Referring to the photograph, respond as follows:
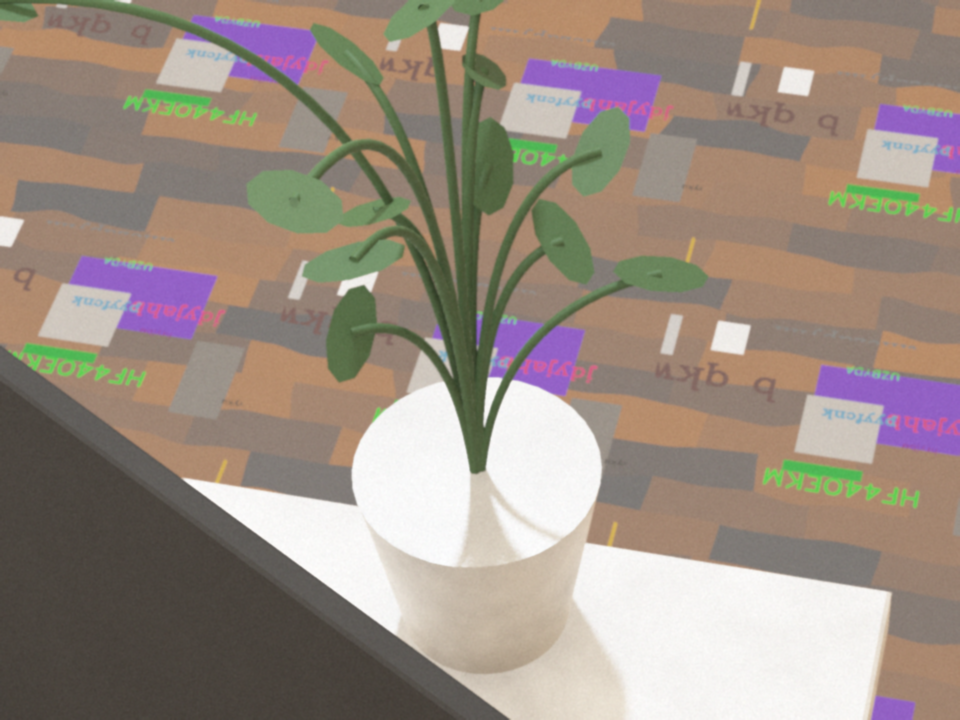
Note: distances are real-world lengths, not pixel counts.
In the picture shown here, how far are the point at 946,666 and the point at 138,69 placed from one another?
1.018 meters

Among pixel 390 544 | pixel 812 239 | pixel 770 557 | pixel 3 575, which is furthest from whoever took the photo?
pixel 812 239

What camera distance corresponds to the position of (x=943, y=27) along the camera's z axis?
9.348 feet

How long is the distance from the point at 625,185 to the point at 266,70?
167.9cm

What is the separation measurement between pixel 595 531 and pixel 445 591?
4.060 feet

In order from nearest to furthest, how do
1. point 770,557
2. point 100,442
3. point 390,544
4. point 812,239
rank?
1. point 100,442
2. point 390,544
3. point 770,557
4. point 812,239

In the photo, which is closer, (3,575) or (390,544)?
(3,575)

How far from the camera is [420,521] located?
1211 mm

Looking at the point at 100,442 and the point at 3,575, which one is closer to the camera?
the point at 100,442

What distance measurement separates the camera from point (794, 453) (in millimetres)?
2494

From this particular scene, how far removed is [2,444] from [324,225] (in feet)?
0.706

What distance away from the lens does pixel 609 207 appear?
270.3 cm

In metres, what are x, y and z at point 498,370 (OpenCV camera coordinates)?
(0.016, 0.009, 2.573)

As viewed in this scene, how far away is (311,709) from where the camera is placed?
72.3cm

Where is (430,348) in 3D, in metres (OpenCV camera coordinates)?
(-0.019, -0.005, 1.162)

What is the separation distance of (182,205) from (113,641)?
6.421ft

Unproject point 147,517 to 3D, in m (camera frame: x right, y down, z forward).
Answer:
(-0.082, 0.039, 0.725)

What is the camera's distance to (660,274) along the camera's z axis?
116.6cm

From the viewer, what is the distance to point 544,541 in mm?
1200

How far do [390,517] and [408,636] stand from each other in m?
0.094

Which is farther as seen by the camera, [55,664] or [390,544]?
[390,544]

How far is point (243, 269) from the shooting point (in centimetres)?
267.1

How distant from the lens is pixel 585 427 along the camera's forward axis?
1241 mm
